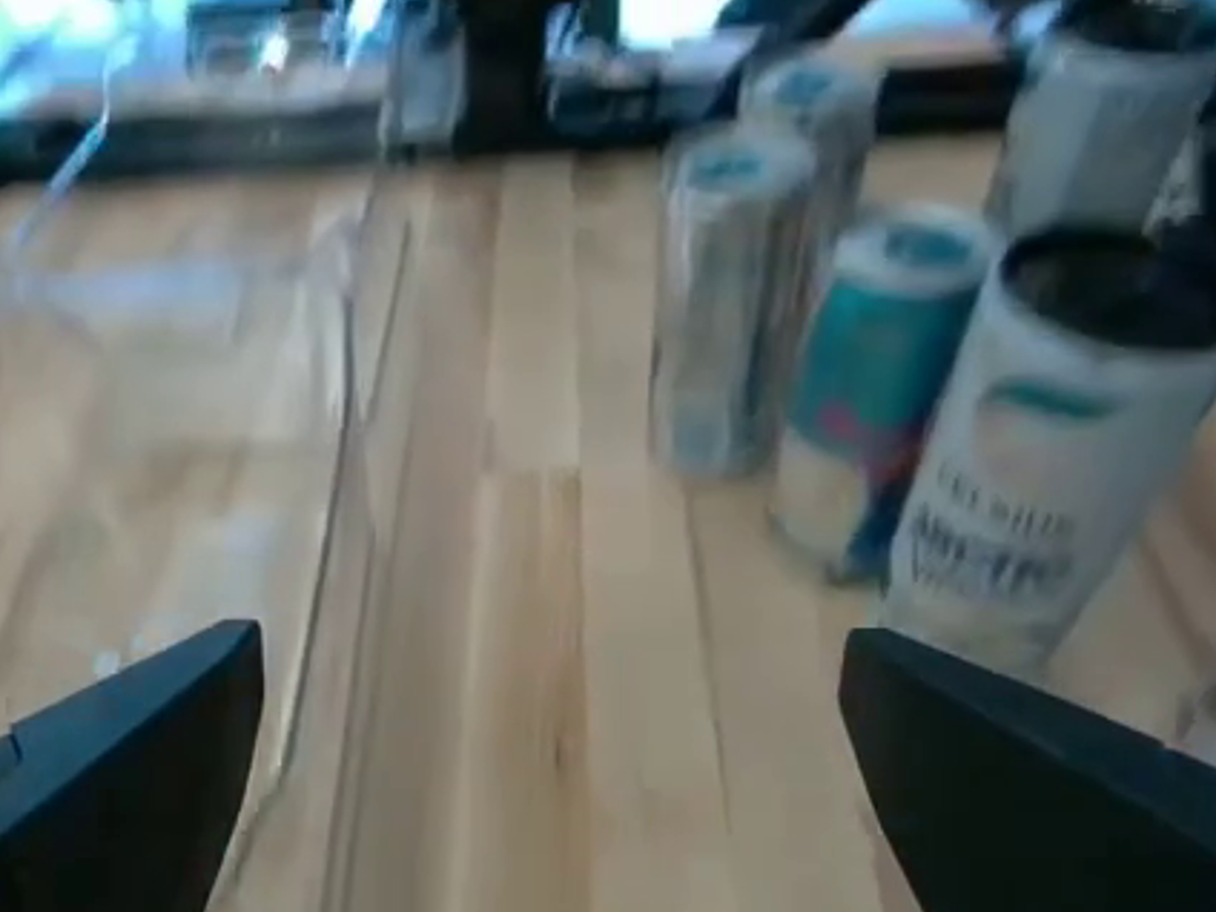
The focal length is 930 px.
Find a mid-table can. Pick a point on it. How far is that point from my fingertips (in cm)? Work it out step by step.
Where the fingertips would meet: at (559, 673), depth ≈ 11.0 cm
Mid-table can: at (735, 288), depth ≈ 33.4 cm
Forward = object depth − fingertip depth = 33.4 − 11.0 = 22.4 cm
Right of the fingertips ≈ 8.4 cm
Down from the fingertips ≈ -9.9 cm
Total distance = √(forward² + right² + down²) = √(22.4² + 8.4² + (-9.9)²) = 25.9 cm
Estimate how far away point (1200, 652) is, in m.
0.325
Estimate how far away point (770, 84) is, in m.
0.364
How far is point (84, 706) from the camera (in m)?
0.082
